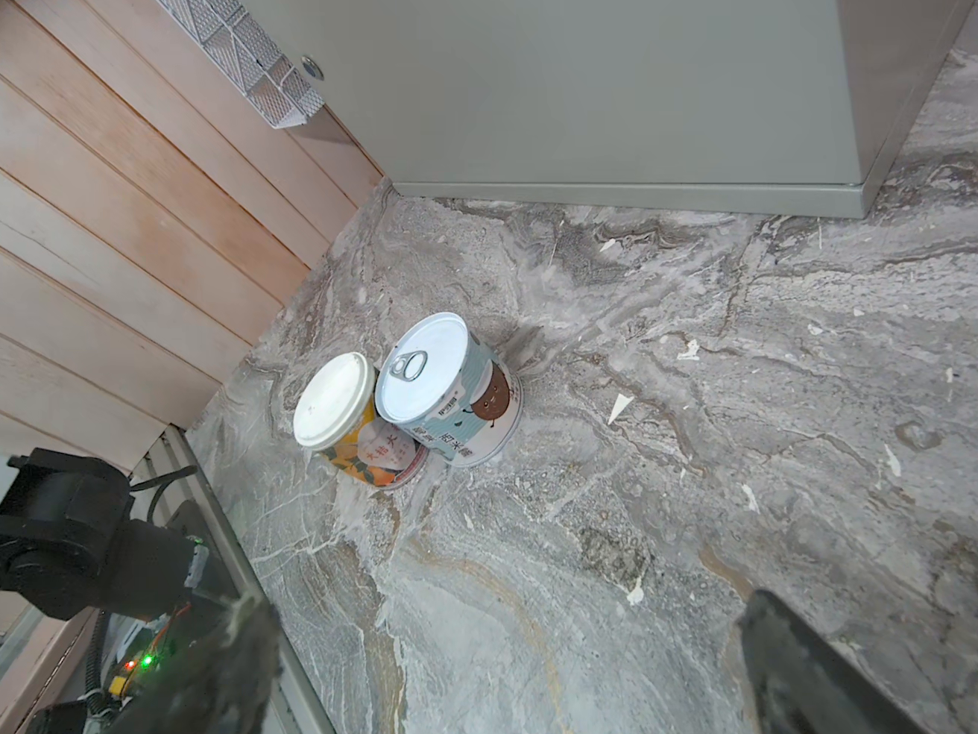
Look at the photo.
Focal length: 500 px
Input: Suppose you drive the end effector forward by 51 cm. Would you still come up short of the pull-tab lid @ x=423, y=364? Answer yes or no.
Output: no
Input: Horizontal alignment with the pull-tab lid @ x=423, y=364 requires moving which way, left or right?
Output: Hmm, left.
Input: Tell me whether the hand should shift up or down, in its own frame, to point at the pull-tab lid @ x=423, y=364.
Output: Move the gripper down.
